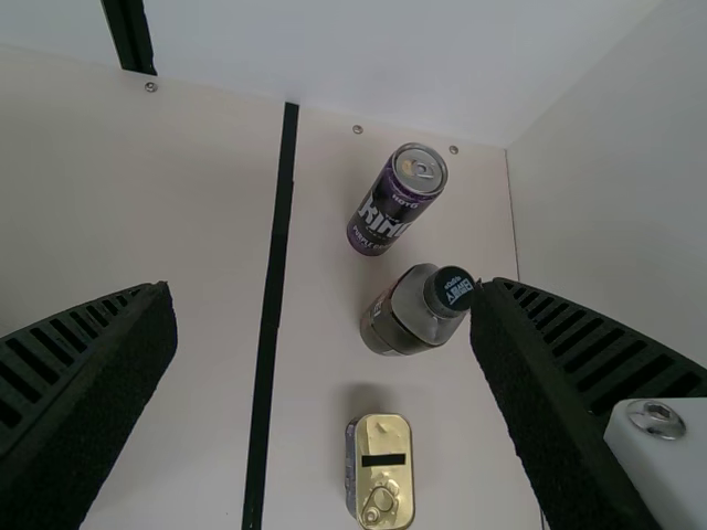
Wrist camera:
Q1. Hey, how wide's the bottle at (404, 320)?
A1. 7cm

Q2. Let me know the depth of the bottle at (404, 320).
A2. 37cm

